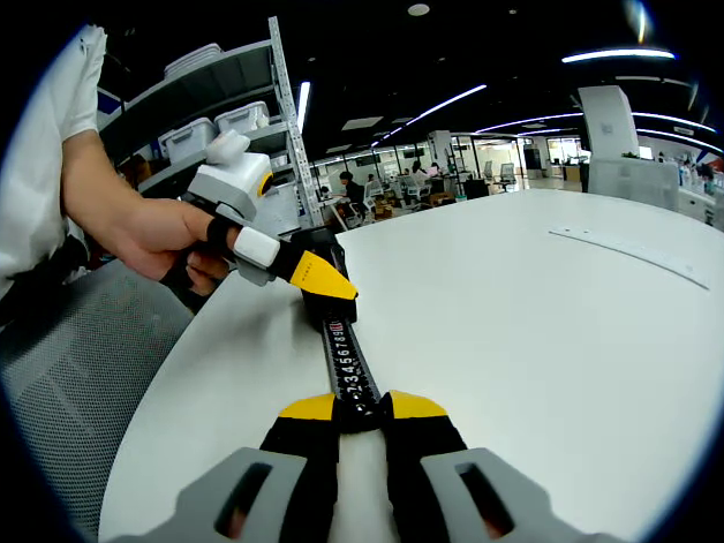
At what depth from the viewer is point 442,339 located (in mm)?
160

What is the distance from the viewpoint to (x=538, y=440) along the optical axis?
0.221ft

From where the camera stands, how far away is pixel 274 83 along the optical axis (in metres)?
1.225

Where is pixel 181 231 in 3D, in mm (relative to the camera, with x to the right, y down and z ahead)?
(-152, -35, 163)

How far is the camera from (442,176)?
471.5 centimetres

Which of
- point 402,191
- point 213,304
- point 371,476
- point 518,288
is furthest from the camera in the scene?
point 402,191

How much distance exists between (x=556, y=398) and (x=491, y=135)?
6830mm

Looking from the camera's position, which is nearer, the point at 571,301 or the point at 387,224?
the point at 571,301

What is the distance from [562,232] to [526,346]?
0.284 meters

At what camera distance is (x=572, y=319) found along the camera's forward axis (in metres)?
0.127

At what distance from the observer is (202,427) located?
11.6 centimetres

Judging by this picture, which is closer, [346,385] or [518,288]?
[346,385]

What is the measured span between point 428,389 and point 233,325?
0.796 feet

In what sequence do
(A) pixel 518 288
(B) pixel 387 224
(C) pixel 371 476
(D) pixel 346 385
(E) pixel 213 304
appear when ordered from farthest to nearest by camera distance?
(B) pixel 387 224 > (E) pixel 213 304 > (A) pixel 518 288 > (D) pixel 346 385 > (C) pixel 371 476

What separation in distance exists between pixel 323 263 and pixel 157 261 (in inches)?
6.23

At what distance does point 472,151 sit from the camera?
506.4cm

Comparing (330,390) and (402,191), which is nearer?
(330,390)

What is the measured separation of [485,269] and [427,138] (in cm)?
618.7

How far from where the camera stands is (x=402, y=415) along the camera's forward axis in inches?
3.20

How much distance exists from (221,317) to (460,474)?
1.114 ft

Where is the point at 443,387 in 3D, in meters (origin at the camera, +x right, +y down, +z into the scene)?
(0.046, 0.065, 0.121)

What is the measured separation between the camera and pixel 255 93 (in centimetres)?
126.0

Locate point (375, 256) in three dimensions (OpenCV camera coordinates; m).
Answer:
(0.021, -0.024, 0.385)
